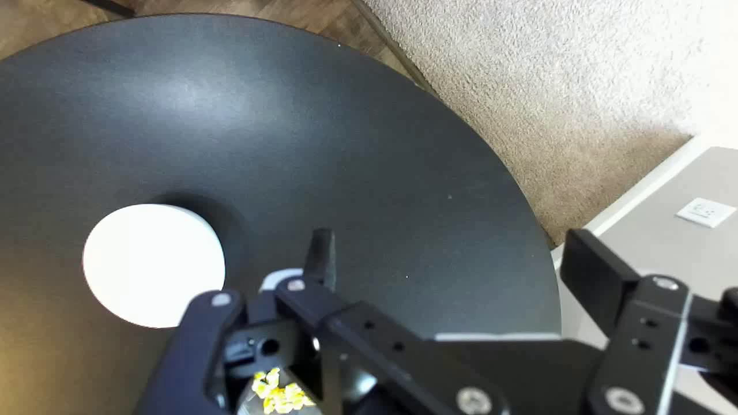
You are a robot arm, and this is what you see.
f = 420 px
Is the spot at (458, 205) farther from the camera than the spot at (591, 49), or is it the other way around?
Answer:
spot at (591, 49)
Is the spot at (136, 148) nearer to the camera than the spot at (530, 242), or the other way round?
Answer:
spot at (136, 148)
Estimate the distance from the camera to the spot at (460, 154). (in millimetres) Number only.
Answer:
596
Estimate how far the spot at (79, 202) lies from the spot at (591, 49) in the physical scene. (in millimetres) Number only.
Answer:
1481
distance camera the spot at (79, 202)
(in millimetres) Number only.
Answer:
562
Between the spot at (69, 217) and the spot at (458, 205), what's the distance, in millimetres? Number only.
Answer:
534
